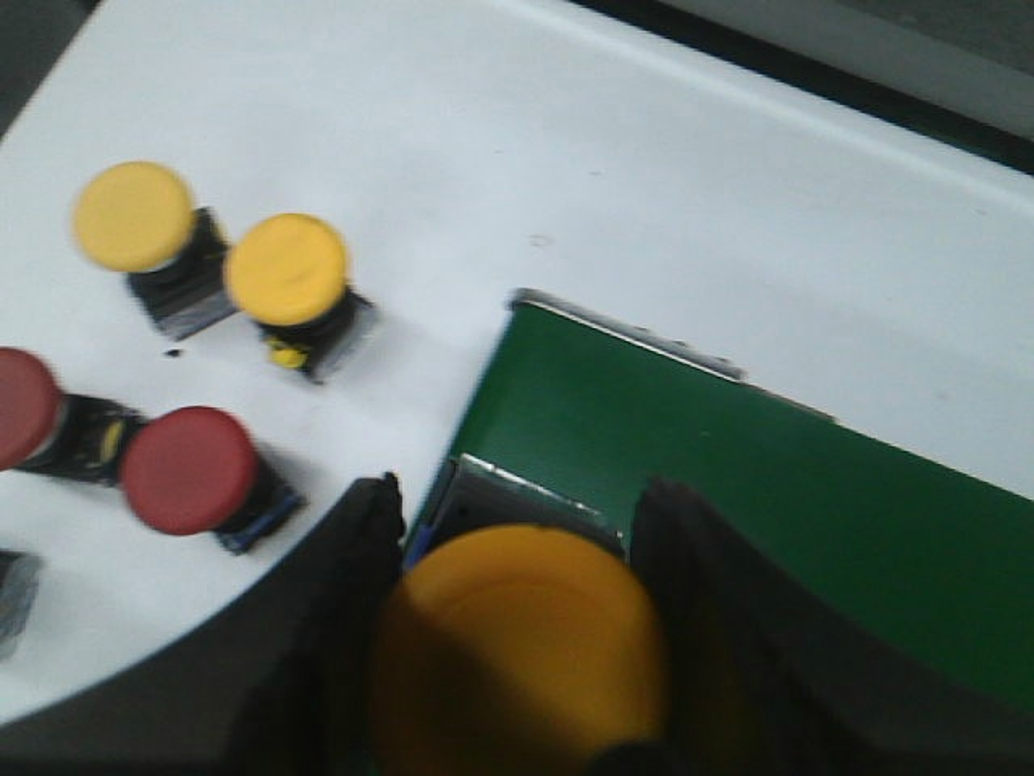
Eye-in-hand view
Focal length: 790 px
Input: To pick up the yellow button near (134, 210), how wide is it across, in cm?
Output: 4 cm.
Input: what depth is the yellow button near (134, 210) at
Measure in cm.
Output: 26 cm.
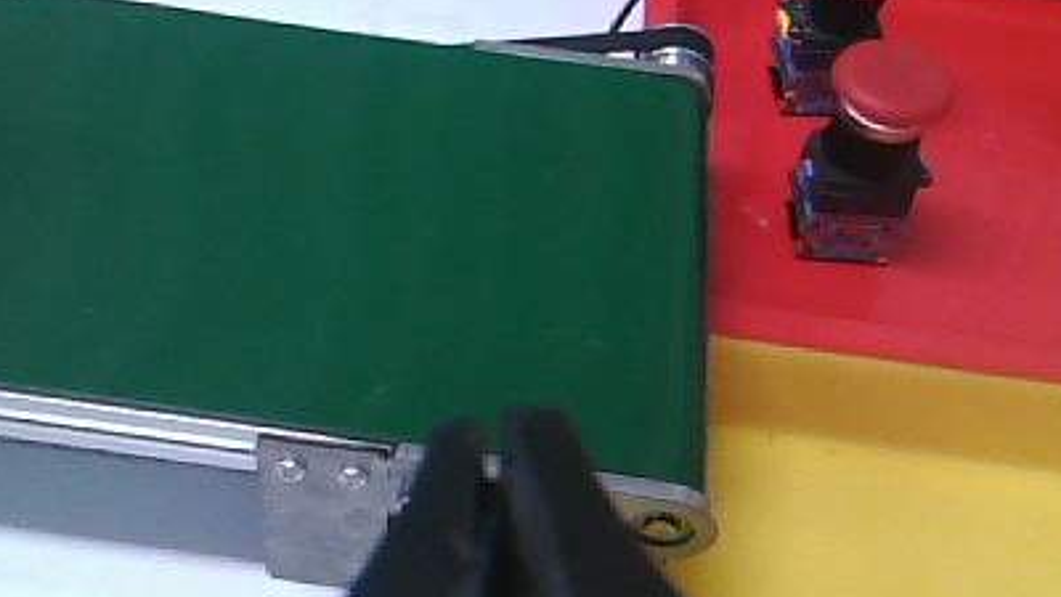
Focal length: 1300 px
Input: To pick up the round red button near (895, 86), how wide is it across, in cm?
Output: 4 cm.
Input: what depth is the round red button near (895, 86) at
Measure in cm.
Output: 41 cm.
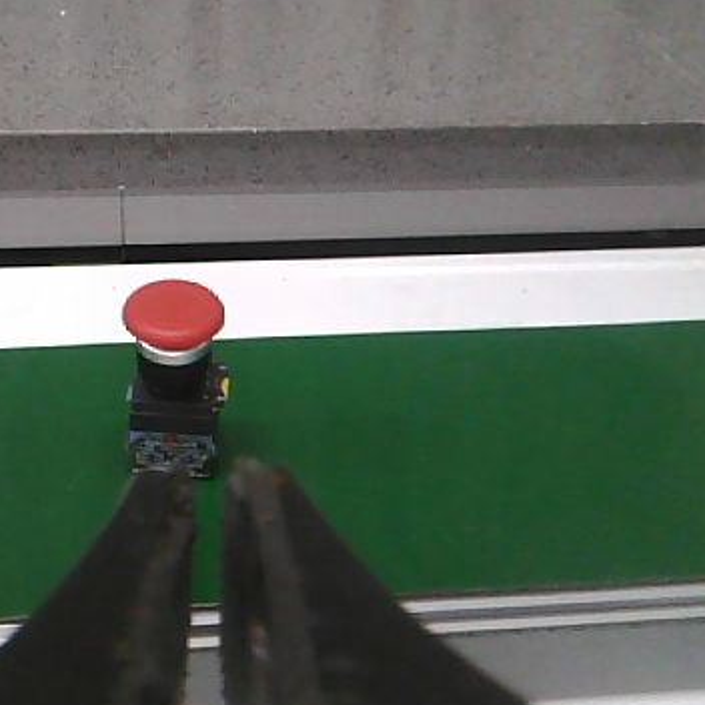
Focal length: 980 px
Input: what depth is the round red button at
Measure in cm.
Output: 36 cm.
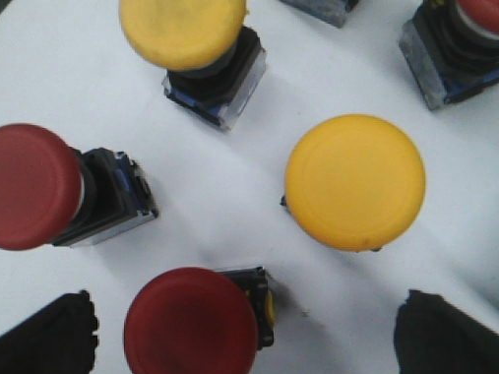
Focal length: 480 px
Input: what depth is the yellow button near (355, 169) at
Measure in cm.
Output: 13 cm.
